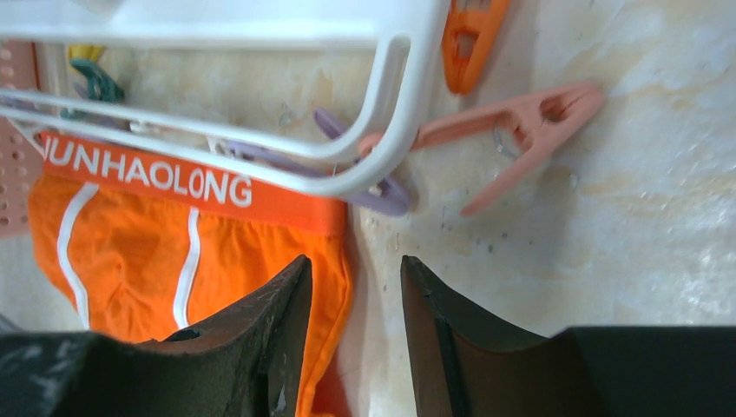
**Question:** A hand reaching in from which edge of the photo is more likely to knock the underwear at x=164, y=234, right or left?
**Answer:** left

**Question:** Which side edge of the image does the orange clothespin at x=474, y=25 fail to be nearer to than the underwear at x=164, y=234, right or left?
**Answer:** left

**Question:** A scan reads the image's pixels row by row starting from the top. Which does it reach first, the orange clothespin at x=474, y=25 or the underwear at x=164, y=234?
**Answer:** the orange clothespin

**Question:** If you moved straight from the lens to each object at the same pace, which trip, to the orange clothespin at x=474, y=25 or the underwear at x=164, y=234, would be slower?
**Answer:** the underwear

